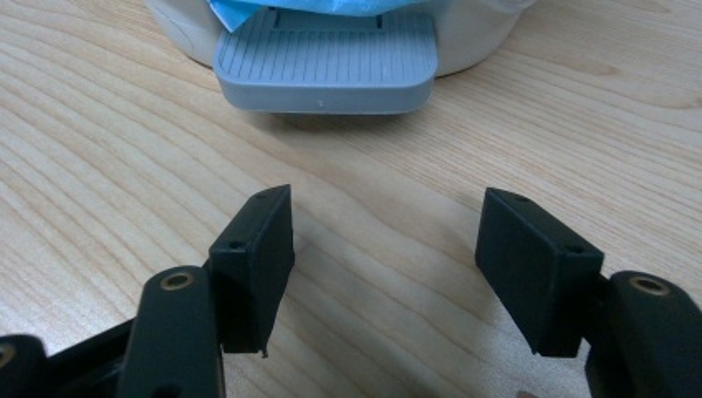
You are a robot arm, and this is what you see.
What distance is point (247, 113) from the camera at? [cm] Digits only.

13.7

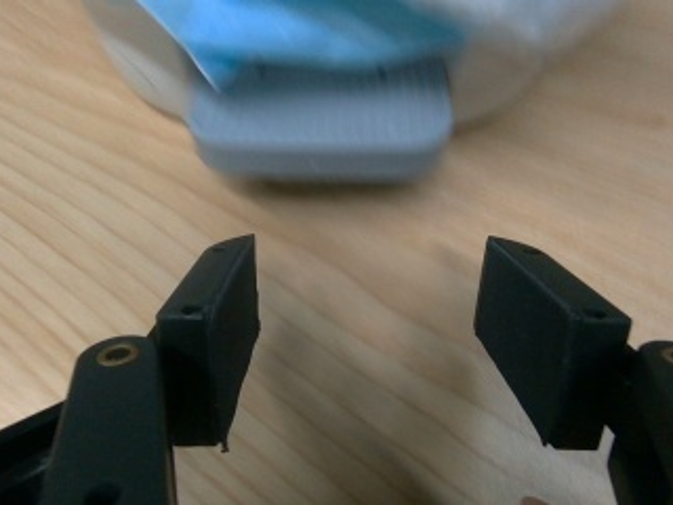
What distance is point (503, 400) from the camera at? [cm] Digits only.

11.0

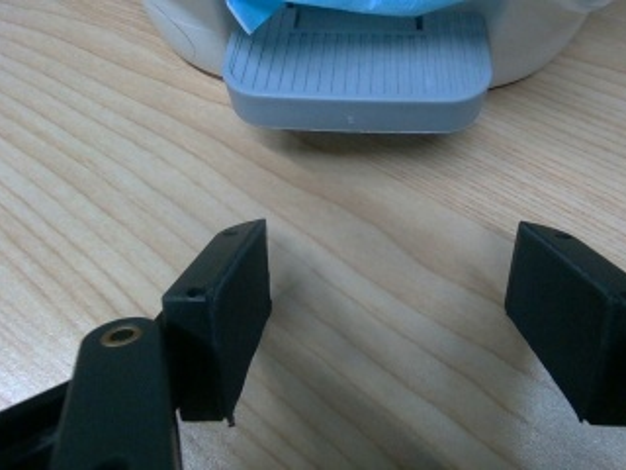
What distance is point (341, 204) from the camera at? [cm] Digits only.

12.3

